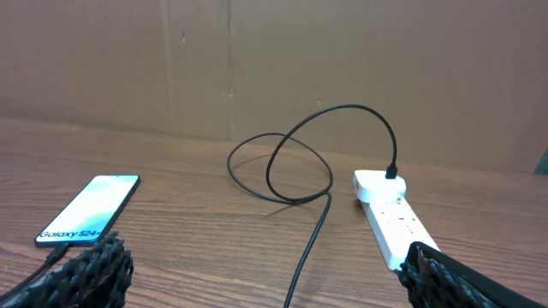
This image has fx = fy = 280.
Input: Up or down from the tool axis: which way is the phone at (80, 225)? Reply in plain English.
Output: For pointing at the phone at (80, 225), the required vertical shift in the gripper's frame is down.
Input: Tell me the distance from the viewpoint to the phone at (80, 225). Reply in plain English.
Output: The camera is 14.0 in from the phone at (80, 225).
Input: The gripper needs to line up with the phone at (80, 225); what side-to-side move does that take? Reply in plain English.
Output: Probably 9.7 in to the left.
